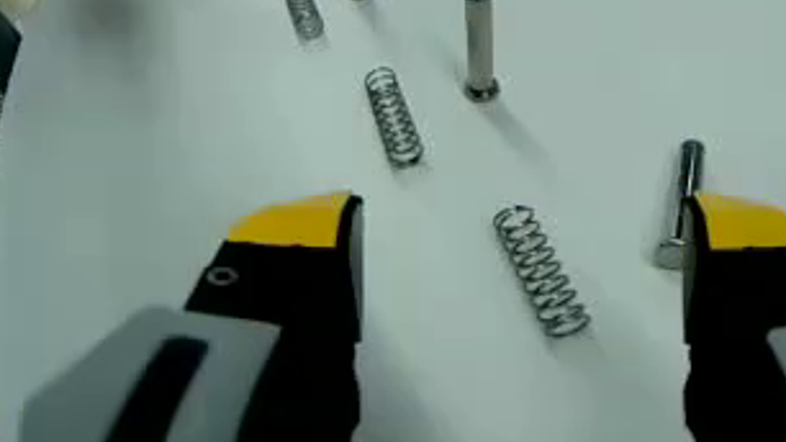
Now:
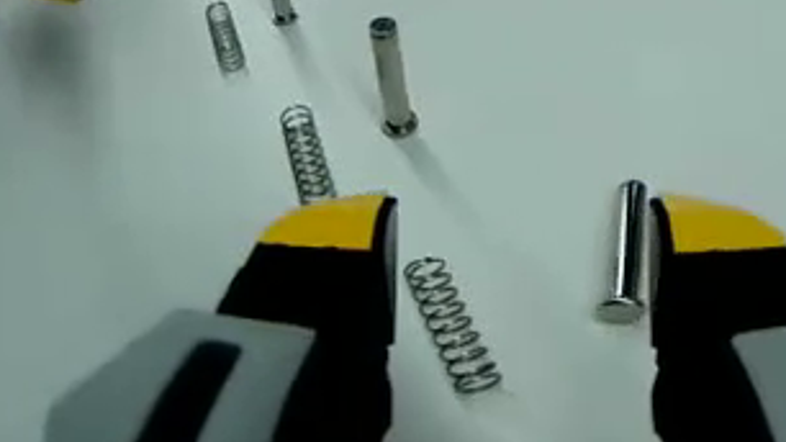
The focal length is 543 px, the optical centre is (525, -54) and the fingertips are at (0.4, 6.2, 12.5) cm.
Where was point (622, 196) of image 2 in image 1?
[682, 154]
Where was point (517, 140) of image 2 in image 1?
[592, 105]
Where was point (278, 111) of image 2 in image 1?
[362, 74]
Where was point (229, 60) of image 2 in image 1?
[308, 28]
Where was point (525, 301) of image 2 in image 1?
[601, 247]
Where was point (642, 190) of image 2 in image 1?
[701, 151]
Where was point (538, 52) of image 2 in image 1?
[608, 30]
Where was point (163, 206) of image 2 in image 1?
[236, 163]
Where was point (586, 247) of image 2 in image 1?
[648, 200]
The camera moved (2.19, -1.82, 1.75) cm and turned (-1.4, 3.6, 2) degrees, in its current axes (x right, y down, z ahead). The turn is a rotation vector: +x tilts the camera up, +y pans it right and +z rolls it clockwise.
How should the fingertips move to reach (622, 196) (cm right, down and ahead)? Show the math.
Match in image 1: (682, 154)
Lens distortion: large, but it mostly cancels out here
Without the rotation = (682, 154) rotated by (1.4, -3.6, -2) degrees = (651, 131)
Shift in y = 131 - 196 = -65 px
Pixels from centre = 131 - (-54) = 185 px
Depth = (focal length × move down - pixels from centre × move ahead) / shift = (543 × (-1.82) - 185 × 1.75) / (-65) = (-988.26 - 323.75) / (-65) = -1312.01 / (-65) = 20.2 cm
Right of the camera ≈ 4.0 cm
Down from the camera ≈ 10.2 cm
From the fingertips = (right, down, depth) - fingertips = (4.0, 10.2, 20.2) - (0.4, 6.2, 12.5) = (3.6, 4.0, 7.7) cm
Between the fingers? no
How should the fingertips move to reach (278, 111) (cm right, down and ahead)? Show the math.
Match in image 1: (362, 74)
Lens distortion: too large to triangulate
Depth by eye ≈ 23.3 cm
Right of the camera ≈ -11.8 cm
Down from the camera ≈ 7.9 cm
From the fingertips = (right, down, depth) - fingertips = (-11.8, 7.9, 23.3) - (0.4, 6.2, 12.5) = (-12.2, 1.7, 10.8) cm
Between the fingers? no
